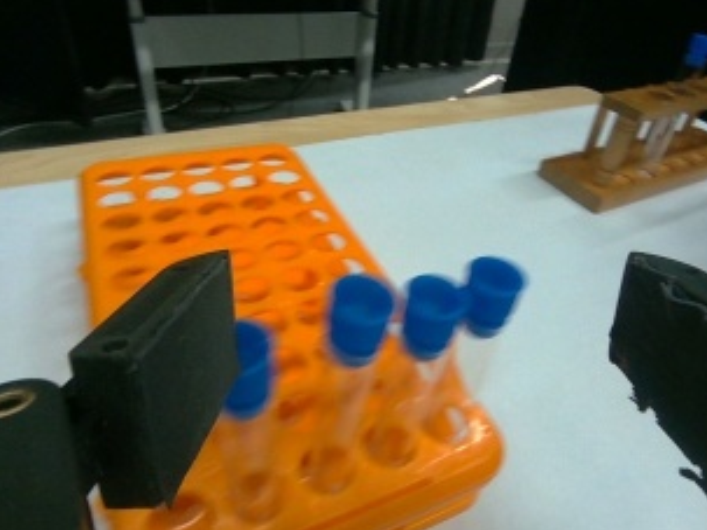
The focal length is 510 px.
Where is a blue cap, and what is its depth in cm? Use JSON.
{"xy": [435, 297], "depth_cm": 13.2}
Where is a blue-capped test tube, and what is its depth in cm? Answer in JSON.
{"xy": [362, 304], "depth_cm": 11.9}
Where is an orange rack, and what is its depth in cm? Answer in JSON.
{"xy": [173, 206], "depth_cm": 26.6}
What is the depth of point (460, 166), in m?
0.443
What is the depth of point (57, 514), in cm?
4.4
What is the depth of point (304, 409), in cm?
18.1
